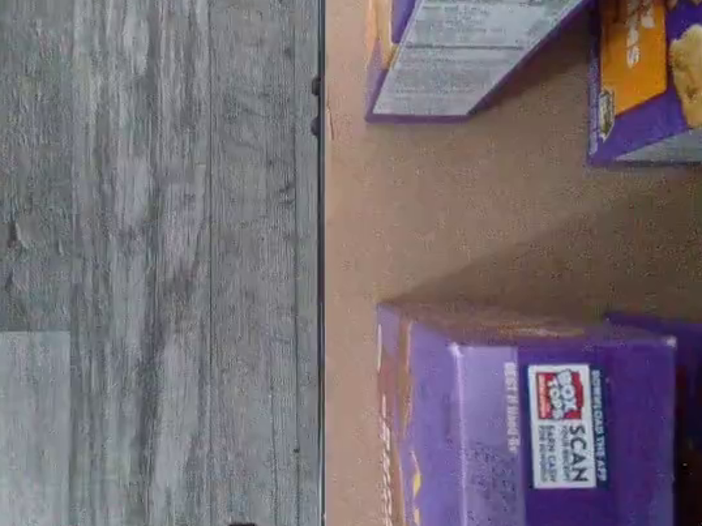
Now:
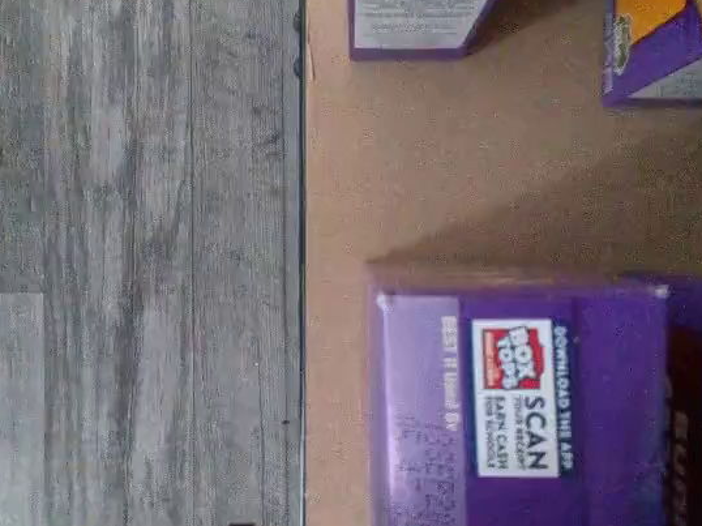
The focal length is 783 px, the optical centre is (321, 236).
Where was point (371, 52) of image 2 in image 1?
[385, 117]
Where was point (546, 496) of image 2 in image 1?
[586, 502]
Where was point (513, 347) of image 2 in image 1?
[560, 387]
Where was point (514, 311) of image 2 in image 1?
[560, 358]
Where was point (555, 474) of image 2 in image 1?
[593, 485]
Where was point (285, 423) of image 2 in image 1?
[296, 451]
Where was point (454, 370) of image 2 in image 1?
[515, 405]
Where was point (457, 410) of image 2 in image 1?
[517, 436]
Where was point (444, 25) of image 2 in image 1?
[456, 99]
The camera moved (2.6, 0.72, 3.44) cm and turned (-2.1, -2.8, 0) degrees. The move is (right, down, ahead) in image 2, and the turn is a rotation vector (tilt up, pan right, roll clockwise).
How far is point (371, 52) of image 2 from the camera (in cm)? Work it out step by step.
Match in image 1: (385, 117)
Lens distortion: small
Without the rotation = (385, 117) rotated by (2.1, 2.8, 0) degrees = (424, 87)
Shift in x = 424 − 371 = 53 px
Pixels from centre = 424 − 321 = 103 px
Depth = (focal length × move right − pixels from centre × move ahead) / shift = (783 × 2.6 − 103 × 3.44) / 53 = (2035.8 − 354.32) / 53 = 1681.48 / 53 = 31.7 cm
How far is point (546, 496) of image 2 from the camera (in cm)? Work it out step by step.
Match in image 1: (586, 502)
Lens distortion: small
Without the rotation = (586, 502) rotated by (2.1, 2.8, 0) degrees = (626, 475)
Shift in x = 626 − 546 = 80 px
Pixels from centre = 626 − 321 = 305 px
Depth = (focal length × move right − pixels from centre × move ahead) / shift = (783 × 2.6 − 305 × 3.44) / 80 = (2035.8 − 1049.2) / 80 = 986.6 / 80 = 12.3 cm
